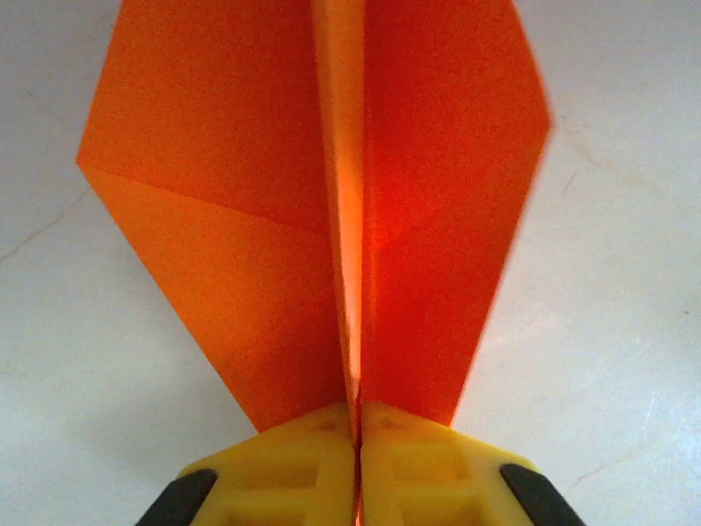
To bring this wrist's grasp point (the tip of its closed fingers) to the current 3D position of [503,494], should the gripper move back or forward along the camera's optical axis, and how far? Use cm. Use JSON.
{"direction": "back", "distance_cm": 3.7}

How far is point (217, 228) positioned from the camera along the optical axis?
0.09 meters

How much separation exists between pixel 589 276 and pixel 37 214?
0.425ft

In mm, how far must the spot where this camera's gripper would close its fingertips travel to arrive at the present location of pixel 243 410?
25

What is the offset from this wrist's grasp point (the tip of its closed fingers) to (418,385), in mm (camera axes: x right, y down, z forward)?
(13, -8, 2)

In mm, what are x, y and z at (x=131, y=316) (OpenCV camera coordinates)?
(-48, 12, 95)

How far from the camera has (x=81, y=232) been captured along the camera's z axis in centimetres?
9.0

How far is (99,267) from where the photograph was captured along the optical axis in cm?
9.2

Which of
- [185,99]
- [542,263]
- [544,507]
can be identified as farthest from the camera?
[542,263]

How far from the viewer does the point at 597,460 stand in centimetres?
12.2

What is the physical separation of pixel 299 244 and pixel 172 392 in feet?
0.15

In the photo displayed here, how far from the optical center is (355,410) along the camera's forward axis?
0.08 m

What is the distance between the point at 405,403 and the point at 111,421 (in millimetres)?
68

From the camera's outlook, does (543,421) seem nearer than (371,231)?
No

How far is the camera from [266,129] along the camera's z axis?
85 mm

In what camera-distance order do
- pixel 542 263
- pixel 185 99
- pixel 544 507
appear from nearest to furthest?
1. pixel 544 507
2. pixel 185 99
3. pixel 542 263

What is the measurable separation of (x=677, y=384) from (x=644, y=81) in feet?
0.27

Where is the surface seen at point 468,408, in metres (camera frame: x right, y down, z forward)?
(0.031, 0.038, 0.112)

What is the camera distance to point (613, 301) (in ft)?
0.37

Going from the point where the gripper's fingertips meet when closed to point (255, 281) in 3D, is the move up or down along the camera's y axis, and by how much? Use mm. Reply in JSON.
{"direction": "up", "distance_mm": 31}

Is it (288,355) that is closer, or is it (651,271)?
(288,355)

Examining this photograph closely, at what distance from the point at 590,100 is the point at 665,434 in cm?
9.8

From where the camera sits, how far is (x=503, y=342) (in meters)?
0.11

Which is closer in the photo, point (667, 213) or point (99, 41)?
point (99, 41)

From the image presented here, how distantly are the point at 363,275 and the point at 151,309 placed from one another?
0.05 m

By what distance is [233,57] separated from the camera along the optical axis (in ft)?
0.27

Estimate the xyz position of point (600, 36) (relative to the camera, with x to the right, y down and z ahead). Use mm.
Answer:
(59, -53, 100)
